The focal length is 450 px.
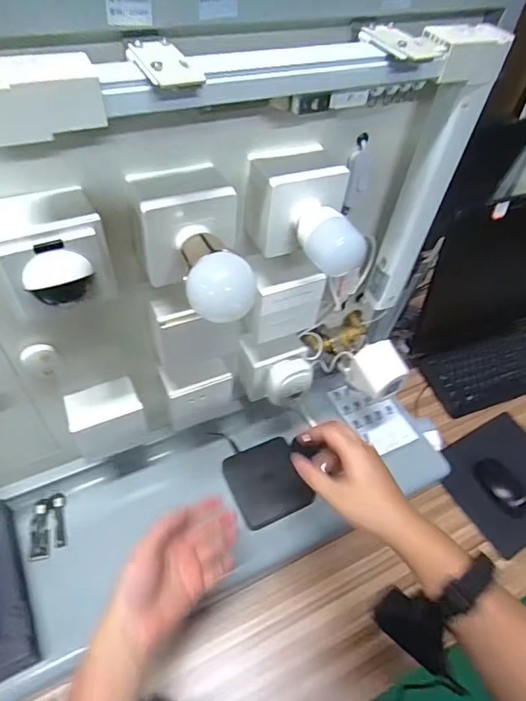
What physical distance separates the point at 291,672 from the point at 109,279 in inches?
23.13

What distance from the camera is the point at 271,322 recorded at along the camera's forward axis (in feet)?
1.83

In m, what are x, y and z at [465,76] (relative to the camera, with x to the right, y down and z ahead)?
(0.190, -0.257, 0.422)

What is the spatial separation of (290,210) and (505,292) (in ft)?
4.83

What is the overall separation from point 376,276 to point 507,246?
1.24 metres

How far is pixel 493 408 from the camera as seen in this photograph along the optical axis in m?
0.96

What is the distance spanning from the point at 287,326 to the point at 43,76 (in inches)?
14.96

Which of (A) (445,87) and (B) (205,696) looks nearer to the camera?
(A) (445,87)

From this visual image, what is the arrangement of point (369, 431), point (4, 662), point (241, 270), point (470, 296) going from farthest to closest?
1. point (470, 296)
2. point (369, 431)
3. point (4, 662)
4. point (241, 270)

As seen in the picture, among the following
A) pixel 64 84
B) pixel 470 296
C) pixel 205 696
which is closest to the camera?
pixel 64 84

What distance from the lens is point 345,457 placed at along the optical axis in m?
0.44

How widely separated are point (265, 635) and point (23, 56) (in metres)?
0.71

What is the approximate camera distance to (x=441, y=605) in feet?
1.21

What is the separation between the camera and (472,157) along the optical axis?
45.06 inches

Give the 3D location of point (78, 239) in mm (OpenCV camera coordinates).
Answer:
(-145, -87, 353)

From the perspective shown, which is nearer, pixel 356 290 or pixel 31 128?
pixel 31 128

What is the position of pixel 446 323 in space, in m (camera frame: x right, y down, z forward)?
(0.476, -0.069, 1.166)

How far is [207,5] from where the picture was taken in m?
0.32

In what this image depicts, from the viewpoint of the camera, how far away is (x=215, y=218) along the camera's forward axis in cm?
41.1

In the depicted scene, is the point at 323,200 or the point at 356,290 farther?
the point at 356,290

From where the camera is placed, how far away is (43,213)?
0.35 metres

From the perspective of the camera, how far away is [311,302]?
0.57 meters

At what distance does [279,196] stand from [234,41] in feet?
0.43
